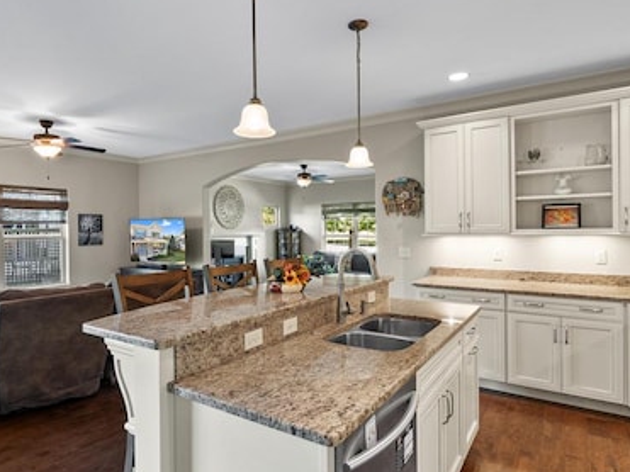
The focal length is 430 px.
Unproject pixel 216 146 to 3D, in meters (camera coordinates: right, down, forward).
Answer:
(-1.50, -1.35, 6.45)

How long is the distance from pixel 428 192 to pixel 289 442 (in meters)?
3.40

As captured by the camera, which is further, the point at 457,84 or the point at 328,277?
the point at 457,84

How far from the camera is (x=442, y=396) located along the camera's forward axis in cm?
208

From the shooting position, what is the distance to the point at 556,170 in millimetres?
3823

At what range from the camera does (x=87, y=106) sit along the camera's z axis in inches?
170

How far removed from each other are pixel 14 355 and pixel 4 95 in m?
2.43

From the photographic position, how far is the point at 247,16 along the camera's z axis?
8.47 feet

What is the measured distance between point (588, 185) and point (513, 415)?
2.06m

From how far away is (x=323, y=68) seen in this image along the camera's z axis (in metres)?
3.47

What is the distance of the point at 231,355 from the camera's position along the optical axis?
178cm

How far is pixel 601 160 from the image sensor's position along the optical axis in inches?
149

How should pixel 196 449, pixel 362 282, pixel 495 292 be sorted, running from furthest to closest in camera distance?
pixel 495 292
pixel 362 282
pixel 196 449

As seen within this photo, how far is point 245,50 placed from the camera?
3072mm

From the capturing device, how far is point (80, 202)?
6707 millimetres

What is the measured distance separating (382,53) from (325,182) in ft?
23.2

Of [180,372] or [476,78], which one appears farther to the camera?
[476,78]

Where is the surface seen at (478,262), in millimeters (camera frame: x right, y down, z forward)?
(1578, 252, 4334)

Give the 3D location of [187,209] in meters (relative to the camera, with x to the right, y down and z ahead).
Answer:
(-2.08, -0.43, 6.92)

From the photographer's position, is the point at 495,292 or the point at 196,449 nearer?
the point at 196,449

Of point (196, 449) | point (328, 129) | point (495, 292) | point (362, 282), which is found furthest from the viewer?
point (328, 129)

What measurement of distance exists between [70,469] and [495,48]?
396 centimetres

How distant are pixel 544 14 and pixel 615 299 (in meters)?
2.03
